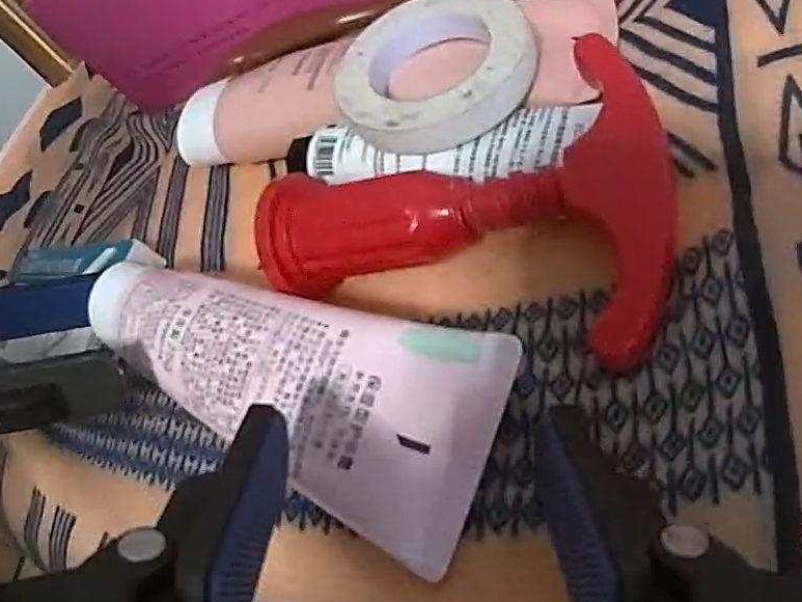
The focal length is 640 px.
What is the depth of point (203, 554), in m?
0.075
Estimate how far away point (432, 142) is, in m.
0.165
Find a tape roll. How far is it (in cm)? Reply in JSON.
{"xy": [436, 122], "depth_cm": 15.9}
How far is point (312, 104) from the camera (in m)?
0.206
